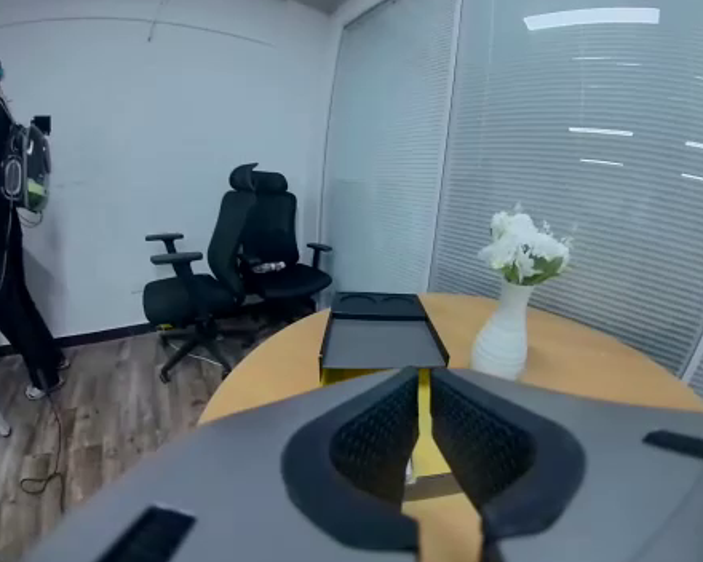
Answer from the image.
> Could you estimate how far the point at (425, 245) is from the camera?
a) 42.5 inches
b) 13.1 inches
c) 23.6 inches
a
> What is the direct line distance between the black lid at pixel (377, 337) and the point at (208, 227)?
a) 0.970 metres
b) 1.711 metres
b
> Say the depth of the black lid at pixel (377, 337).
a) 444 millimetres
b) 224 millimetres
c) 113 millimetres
a
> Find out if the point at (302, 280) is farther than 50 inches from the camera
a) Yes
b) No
a
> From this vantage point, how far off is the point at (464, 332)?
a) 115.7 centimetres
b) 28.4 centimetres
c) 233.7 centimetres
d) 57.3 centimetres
d
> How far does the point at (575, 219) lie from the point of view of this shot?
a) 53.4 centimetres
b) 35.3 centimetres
a
